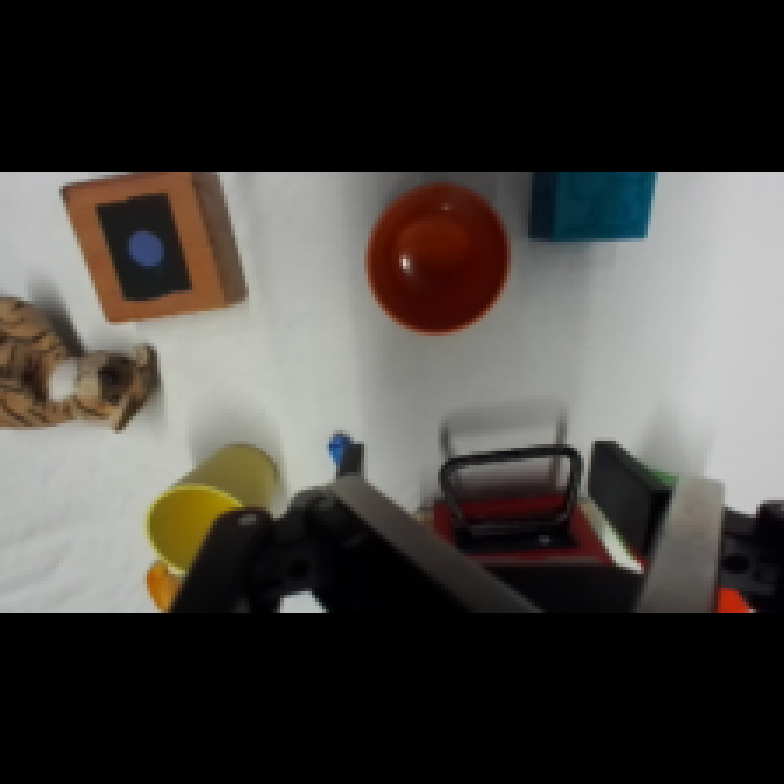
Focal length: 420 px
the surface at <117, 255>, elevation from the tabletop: 36 millimetres.
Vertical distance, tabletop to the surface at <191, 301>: 36 millimetres.
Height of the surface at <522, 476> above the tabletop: 0 millimetres.
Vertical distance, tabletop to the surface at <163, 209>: 37 millimetres.
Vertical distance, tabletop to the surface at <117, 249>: 36 millimetres.
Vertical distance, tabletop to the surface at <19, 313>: 40 millimetres.
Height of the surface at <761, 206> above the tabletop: 0 millimetres.
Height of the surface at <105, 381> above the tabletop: 46 millimetres.
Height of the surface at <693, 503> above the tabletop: 228 millimetres.
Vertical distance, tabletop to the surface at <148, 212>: 37 millimetres.
